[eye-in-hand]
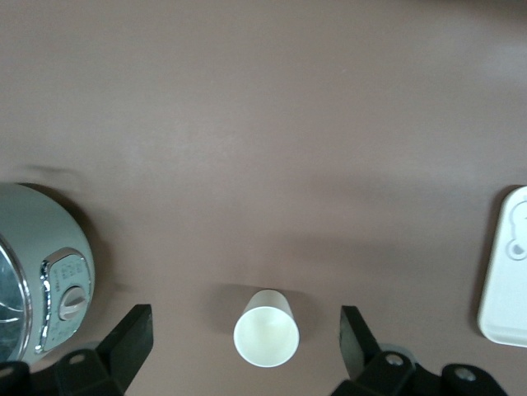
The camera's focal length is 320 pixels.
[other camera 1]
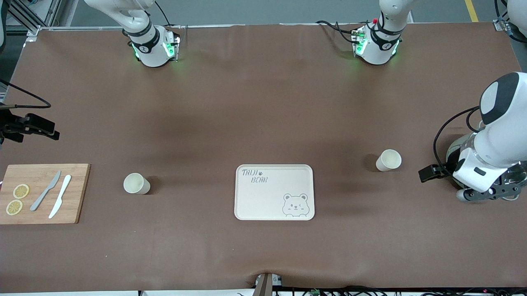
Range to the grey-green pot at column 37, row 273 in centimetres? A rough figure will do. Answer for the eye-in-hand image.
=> 34
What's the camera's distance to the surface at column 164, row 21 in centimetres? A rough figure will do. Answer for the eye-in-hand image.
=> 42
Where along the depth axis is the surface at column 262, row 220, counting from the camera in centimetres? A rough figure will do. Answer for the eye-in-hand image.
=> 45
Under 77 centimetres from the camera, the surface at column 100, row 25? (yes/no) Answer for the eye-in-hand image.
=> Yes
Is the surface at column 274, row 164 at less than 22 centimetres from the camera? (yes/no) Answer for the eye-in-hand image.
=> No
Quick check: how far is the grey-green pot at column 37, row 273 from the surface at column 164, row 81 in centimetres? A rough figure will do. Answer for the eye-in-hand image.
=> 28
